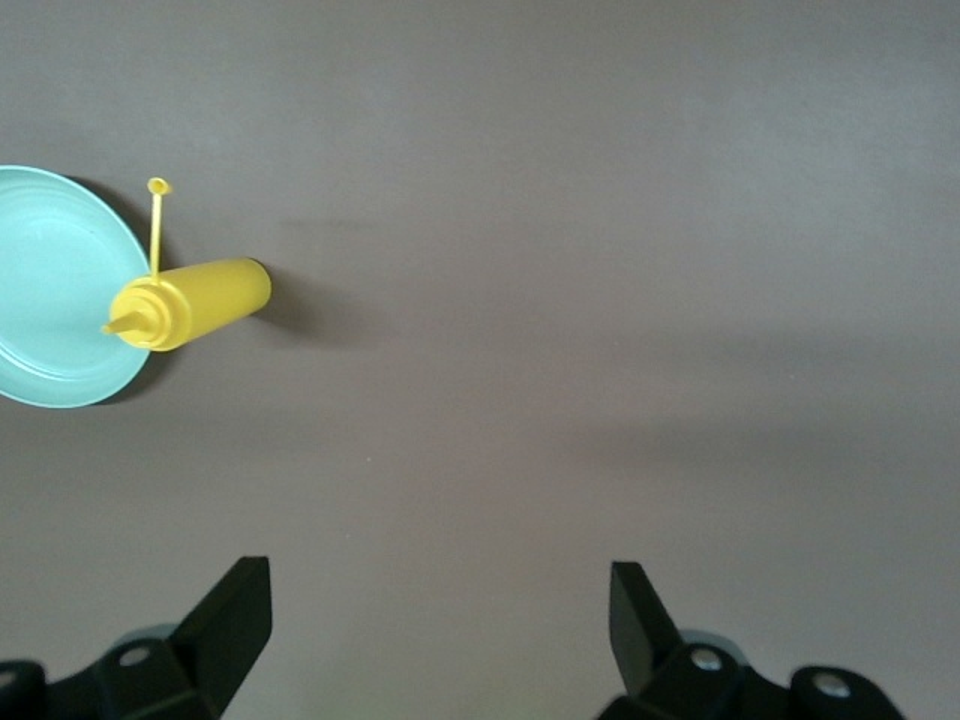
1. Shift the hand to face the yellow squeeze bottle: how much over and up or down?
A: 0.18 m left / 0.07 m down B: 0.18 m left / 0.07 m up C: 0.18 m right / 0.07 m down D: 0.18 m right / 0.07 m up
B: 0.18 m left / 0.07 m up
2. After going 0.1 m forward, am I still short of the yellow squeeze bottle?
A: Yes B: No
A: Yes
